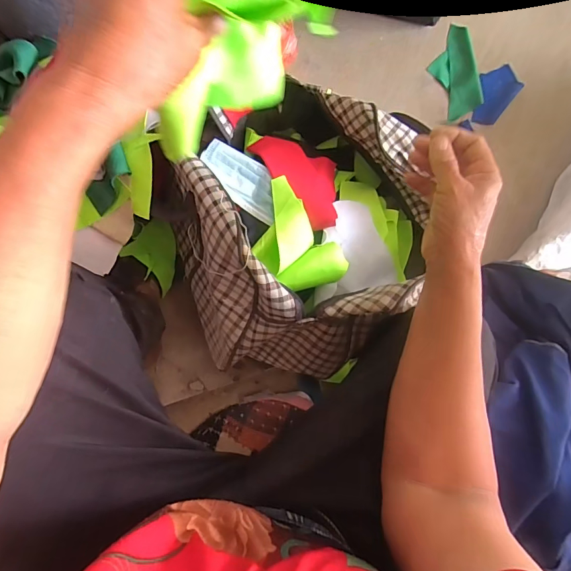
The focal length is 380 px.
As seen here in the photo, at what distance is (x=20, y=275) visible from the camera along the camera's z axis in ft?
0.604

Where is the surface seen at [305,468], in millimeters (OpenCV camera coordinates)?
(19, 174, 363)

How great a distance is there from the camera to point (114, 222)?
1.681 ft

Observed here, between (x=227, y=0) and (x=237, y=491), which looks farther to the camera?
(x=237, y=491)

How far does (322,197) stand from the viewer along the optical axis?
55.9 cm

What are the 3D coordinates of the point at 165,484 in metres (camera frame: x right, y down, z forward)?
(-0.100, 0.165, 0.316)

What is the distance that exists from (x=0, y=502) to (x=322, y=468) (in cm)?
25.0

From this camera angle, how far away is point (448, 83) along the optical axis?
75.5 cm

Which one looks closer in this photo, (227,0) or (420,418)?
(227,0)

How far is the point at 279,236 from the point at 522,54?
2.270ft

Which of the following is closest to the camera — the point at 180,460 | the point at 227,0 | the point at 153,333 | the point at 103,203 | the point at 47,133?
the point at 47,133

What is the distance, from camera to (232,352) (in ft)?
1.701

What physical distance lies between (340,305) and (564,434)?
334mm

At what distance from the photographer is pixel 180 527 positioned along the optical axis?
264mm

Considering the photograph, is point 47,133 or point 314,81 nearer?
point 47,133

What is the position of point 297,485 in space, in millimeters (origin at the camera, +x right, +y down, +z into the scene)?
(11, 187, 357)

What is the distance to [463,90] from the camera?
750 millimetres

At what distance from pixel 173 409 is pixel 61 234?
58.9cm

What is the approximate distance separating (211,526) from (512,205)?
29.62 inches

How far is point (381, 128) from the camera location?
510mm

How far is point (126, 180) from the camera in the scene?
472 millimetres

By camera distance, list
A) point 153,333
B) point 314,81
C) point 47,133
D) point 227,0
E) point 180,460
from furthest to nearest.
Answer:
point 314,81 → point 153,333 → point 180,460 → point 227,0 → point 47,133

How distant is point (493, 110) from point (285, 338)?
63.2 centimetres
